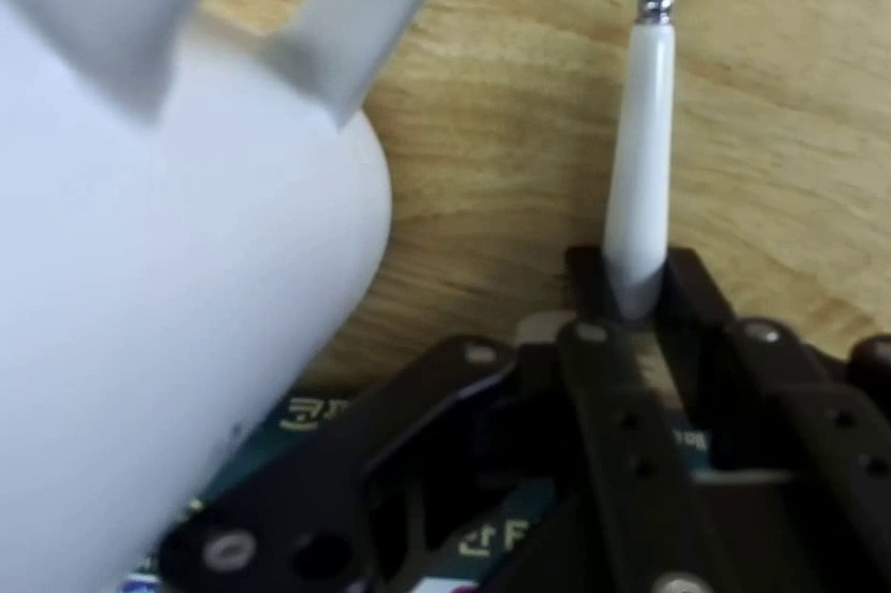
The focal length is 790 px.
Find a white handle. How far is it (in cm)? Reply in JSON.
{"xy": [641, 183], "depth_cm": 15.5}
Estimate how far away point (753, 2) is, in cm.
15.6
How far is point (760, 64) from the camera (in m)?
0.16
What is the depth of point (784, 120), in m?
0.16
